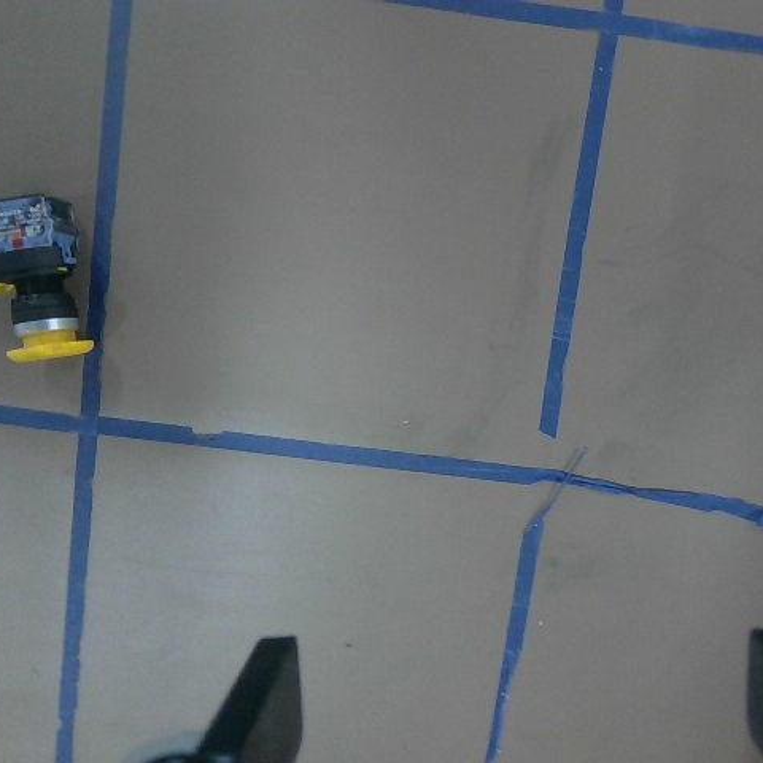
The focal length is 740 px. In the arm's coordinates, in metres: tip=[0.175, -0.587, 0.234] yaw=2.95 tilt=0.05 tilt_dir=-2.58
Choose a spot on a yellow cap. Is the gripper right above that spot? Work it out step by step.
Yellow cap: pixel (42, 345)
Going straight down, the gripper lands at: (475, 460)
Error right in the image ≈ -0.207 m
Error up in the image ≈ 0.069 m
Image right, in the arm's axes = (cos(yaw), sin(yaw)) = (cos(2.95), sin(2.95)) = (-0.982, 0.190)
Image up, in the arm's axes = (-sin(yaw), cos(yaw)) = (-0.190, -0.982)
Move = error right · image right + error up · image up = -0.207 · (-0.982, 0.190) + 0.069 · (-0.190, -0.982) = (0.190, -0.107) m
Goal = tip + move = (0.175, -0.587) + (0.190, -0.107) = (0.365, -0.694) m
Distance to move = √(0.190² + (-0.107)²) = 0.218 m
Lined up (within 0.02 m)? 0.218 ≥ 0.02, so no
